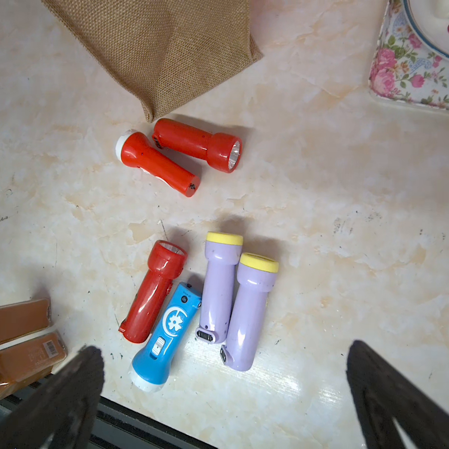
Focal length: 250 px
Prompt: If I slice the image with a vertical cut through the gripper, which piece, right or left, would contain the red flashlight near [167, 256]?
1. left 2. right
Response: 1

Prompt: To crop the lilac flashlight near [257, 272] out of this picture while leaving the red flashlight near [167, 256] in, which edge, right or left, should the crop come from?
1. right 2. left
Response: 1

